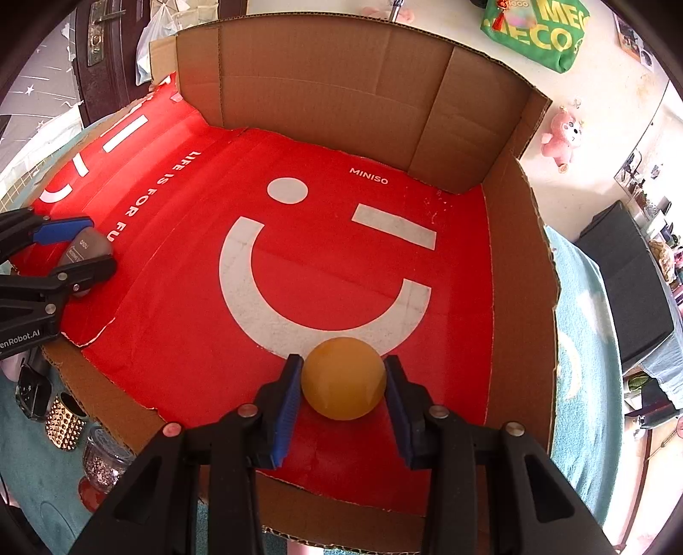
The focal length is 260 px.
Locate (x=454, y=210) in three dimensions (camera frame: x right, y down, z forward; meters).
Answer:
(0.099, -0.076, 0.207)

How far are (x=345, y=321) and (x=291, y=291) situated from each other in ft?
0.116

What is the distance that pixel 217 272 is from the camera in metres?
0.144

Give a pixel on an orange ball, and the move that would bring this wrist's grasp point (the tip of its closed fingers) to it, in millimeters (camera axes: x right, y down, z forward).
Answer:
[341, 380], offset (-1, -1, -24)

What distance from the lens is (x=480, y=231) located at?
0.568 ft

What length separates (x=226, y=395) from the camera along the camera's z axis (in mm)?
113

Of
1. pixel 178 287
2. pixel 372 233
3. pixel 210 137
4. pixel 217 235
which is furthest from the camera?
pixel 210 137

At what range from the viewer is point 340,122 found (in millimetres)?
200

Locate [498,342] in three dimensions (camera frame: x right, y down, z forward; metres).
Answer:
(0.079, 0.023, 0.114)

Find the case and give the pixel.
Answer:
[81,252]

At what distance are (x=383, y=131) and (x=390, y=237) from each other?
103 millimetres

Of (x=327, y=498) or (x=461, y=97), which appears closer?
(x=327, y=498)

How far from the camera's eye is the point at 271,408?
0.260ft

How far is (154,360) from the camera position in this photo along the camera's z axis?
0.365 ft

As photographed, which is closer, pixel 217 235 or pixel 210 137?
pixel 217 235

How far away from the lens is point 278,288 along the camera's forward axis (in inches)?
5.78

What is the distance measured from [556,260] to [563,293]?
0.048 metres

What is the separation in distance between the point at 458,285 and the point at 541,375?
9.6 centimetres

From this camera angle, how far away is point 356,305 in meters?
0.151

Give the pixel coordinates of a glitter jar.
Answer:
(102,461)

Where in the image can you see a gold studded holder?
(64, 423)
